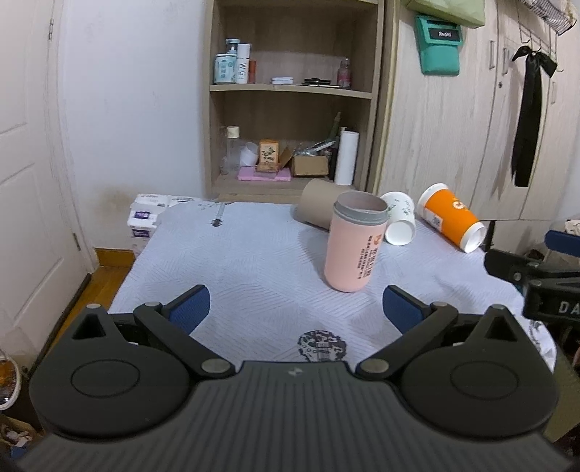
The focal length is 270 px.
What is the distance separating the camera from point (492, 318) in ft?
0.236

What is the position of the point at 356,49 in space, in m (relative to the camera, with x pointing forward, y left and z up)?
(0.782, -0.219, 0.608)

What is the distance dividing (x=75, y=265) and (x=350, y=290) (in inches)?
56.53

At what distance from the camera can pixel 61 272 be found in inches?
37.51

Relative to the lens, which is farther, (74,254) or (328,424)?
(74,254)

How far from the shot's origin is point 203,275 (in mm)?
334

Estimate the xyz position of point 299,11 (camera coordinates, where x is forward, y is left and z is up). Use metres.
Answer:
(0.718, -0.022, 0.733)

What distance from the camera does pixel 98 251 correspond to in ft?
4.143

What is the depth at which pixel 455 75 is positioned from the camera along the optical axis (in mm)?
595

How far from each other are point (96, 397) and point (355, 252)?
270 mm

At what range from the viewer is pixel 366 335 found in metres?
0.266

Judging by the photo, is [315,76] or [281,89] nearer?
[281,89]

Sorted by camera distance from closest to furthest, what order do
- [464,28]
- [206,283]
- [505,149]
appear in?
[206,283]
[464,28]
[505,149]

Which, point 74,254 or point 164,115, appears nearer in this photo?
point 164,115

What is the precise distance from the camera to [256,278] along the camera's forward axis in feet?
1.112

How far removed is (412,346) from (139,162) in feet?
4.163

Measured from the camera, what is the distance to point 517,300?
299 mm

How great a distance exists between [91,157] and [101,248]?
1.749 feet

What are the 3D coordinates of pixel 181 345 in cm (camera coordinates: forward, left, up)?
(6.8, 3.2, -3.4)

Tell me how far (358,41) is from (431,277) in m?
0.804

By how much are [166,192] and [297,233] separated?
3.056ft

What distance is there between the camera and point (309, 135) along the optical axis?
1002 mm

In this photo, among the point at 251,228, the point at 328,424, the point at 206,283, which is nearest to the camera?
the point at 328,424
